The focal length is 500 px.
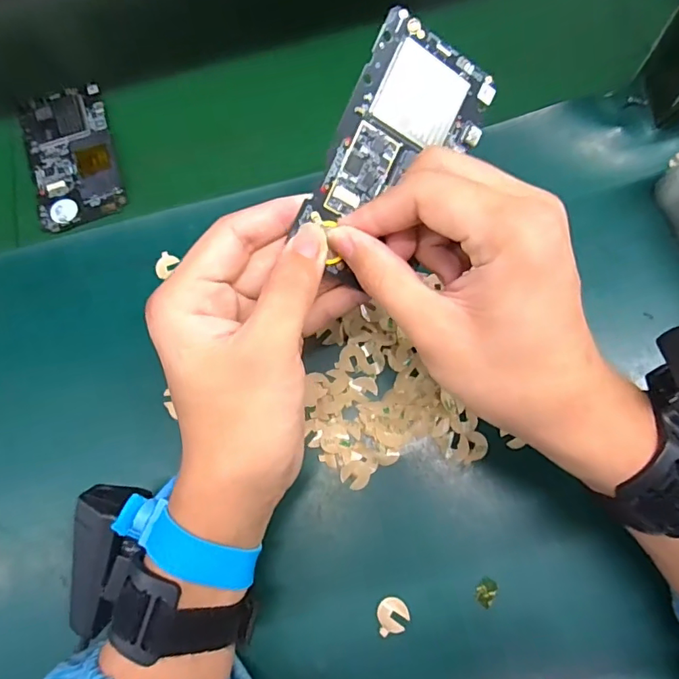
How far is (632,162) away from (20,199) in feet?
1.452

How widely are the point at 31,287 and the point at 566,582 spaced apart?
0.384 metres

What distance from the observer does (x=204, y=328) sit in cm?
21.7

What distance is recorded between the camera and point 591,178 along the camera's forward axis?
346mm

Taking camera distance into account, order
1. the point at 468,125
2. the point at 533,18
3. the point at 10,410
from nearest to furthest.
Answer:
the point at 468,125, the point at 10,410, the point at 533,18

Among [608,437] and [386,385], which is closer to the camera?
[608,437]

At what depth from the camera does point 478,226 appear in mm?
190

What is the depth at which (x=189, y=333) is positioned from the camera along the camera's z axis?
0.214 metres

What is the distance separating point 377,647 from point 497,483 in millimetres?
113

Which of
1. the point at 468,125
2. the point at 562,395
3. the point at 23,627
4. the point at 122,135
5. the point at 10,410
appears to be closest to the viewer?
the point at 562,395

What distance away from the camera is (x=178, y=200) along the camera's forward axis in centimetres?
37.5

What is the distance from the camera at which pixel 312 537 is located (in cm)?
29.3

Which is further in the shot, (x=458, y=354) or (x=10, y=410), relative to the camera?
(x=10, y=410)

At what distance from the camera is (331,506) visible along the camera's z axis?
0.978 feet

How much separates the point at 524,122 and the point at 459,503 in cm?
26.1

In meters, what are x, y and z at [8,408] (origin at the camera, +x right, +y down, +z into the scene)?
(-0.218, 0.045, 0.332)

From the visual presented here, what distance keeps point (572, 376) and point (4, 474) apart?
333 millimetres

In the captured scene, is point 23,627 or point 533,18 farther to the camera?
point 533,18

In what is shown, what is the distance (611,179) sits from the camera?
13.41 inches

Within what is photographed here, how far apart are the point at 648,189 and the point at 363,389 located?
0.232m

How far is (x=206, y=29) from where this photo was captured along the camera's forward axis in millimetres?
611

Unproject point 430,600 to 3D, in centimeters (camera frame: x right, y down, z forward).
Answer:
(5.1, 14.6, 28.2)

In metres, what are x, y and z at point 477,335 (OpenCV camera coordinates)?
(0.056, -0.002, 0.203)
